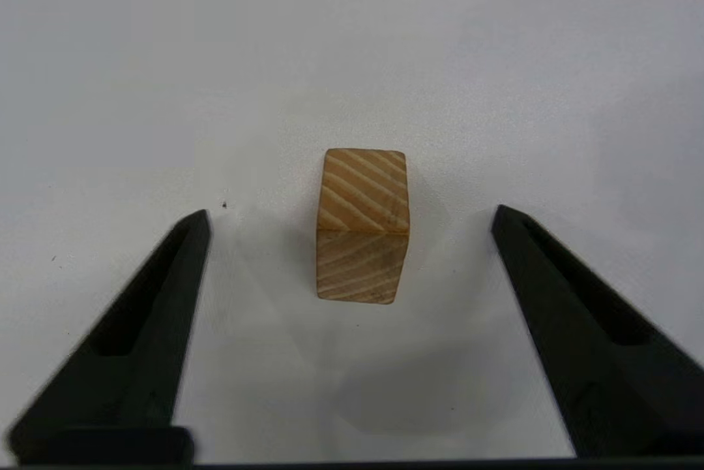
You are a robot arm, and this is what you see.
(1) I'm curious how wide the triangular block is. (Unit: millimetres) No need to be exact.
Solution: 25 mm
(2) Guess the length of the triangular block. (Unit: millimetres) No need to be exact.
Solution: 47 mm
